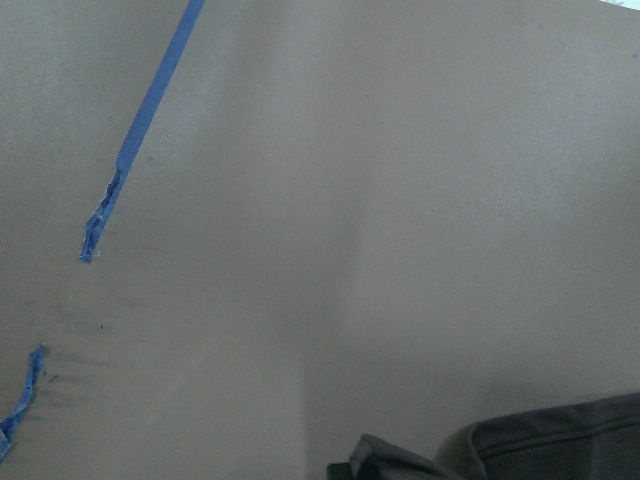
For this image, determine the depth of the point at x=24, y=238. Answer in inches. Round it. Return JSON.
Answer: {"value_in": 10}
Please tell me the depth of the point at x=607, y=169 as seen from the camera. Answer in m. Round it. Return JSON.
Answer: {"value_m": 0.27}
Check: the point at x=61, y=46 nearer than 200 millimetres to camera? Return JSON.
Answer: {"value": false}
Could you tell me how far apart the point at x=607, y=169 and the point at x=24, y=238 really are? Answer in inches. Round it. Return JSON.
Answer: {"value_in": 13}
